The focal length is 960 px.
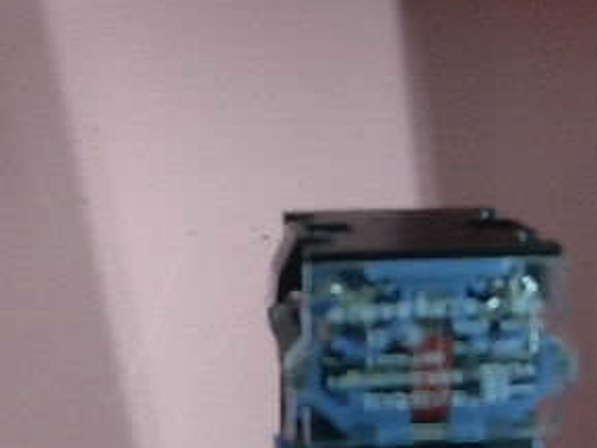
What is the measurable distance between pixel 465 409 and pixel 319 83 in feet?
0.575

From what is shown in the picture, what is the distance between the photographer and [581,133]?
31.1 cm

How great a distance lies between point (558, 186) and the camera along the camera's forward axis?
0.315 meters

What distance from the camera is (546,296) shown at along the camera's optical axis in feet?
0.439

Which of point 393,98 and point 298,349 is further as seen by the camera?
point 393,98

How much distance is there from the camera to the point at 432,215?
6.15 inches

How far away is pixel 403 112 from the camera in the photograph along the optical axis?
0.300 metres

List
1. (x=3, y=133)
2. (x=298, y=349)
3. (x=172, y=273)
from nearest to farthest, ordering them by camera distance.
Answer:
1. (x=298, y=349)
2. (x=3, y=133)
3. (x=172, y=273)

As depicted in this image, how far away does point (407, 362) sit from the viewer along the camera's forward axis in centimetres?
13.1

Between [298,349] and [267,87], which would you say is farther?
[267,87]

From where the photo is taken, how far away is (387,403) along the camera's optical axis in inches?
5.16

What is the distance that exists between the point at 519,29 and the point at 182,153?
4.37 inches

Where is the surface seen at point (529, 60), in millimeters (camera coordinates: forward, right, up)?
(301, 73, 51)

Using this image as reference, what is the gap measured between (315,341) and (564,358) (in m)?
0.037

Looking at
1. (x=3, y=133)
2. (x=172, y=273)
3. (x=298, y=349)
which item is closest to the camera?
(x=298, y=349)

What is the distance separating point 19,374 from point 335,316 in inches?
7.94

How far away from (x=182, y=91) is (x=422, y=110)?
7.5 centimetres

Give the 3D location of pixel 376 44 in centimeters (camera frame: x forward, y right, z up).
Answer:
(29.2, 2.4, 5.5)

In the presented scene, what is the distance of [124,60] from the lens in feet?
0.926

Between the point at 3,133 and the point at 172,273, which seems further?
the point at 172,273

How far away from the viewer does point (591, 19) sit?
0.300 meters

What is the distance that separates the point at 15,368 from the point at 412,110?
0.149 meters

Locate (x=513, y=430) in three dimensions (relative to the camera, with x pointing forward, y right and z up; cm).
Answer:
(13.4, 3.0, -2.9)
